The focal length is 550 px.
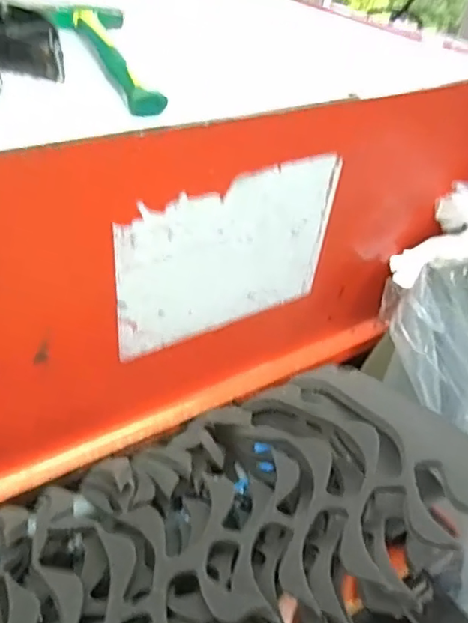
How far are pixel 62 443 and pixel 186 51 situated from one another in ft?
1.43

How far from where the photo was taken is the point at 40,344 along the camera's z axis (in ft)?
1.52

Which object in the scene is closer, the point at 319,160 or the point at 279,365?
the point at 319,160

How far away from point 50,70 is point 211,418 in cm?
38.3

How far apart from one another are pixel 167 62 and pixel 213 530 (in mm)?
457

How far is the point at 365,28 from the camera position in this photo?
0.75 meters

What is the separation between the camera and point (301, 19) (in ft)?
2.48

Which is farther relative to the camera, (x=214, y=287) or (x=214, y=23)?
(x=214, y=23)

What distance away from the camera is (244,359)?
2.208 feet

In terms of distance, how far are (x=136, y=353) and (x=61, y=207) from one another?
182mm

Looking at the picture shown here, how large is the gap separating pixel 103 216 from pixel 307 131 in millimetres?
203

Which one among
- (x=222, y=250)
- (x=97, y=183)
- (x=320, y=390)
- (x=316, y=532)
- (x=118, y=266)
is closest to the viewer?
(x=97, y=183)

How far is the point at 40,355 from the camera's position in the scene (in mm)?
474

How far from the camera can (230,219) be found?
1.692ft

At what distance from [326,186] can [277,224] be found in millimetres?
64

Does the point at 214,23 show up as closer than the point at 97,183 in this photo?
No

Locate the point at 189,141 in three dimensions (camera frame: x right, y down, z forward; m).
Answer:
(-0.035, -0.132, 0.435)

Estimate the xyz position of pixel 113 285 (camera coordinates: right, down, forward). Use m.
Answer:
(-0.106, -0.022, 0.477)

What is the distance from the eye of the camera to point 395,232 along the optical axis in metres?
0.73

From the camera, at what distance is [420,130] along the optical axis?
0.63m

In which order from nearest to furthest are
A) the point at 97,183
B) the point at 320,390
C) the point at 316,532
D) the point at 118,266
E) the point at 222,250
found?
the point at 97,183, the point at 118,266, the point at 222,250, the point at 316,532, the point at 320,390

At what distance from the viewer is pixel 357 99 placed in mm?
538

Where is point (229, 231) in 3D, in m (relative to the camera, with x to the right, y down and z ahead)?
(-0.005, -0.075, 0.524)
